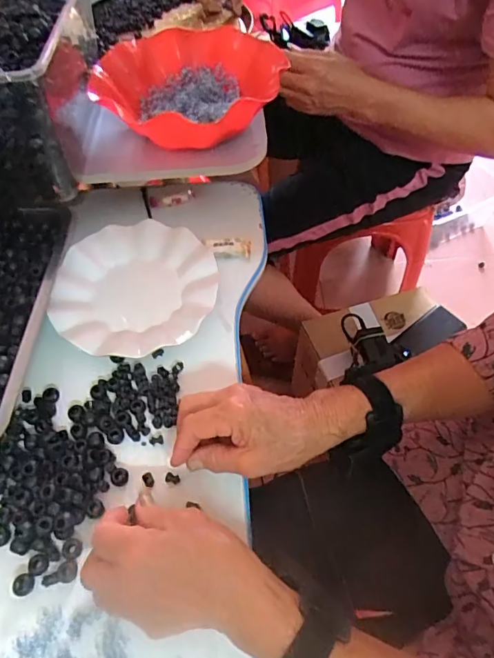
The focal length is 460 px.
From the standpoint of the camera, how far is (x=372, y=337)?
0.801 m

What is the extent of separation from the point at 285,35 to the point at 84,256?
1022 mm

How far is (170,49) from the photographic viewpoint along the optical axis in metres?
0.609

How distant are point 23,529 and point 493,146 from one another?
2.334ft

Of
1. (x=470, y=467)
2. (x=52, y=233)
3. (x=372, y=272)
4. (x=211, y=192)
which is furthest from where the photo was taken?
(x=372, y=272)

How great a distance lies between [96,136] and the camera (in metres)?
0.612

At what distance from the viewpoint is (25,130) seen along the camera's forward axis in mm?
449

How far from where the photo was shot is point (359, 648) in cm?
28.3

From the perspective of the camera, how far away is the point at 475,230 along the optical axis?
4.633 ft

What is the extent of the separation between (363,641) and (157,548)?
0.470 feet

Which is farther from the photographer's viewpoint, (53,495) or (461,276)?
(461,276)

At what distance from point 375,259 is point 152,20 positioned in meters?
0.862

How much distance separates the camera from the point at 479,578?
0.370 meters

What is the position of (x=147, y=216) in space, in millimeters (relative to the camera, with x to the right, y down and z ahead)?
(-124, -140, 570)

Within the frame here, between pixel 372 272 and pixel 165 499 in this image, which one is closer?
pixel 165 499

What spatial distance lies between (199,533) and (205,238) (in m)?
0.347

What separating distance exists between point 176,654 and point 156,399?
0.677 ft

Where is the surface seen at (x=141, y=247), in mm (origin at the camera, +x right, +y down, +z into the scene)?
(-124, -95, 539)

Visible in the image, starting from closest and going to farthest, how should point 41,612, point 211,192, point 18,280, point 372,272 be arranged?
point 41,612 < point 18,280 < point 211,192 < point 372,272

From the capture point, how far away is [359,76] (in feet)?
2.210

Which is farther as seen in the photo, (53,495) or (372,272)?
(372,272)

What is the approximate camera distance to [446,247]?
1.398 metres

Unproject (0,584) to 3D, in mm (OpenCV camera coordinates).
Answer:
(-195, 202, 362)
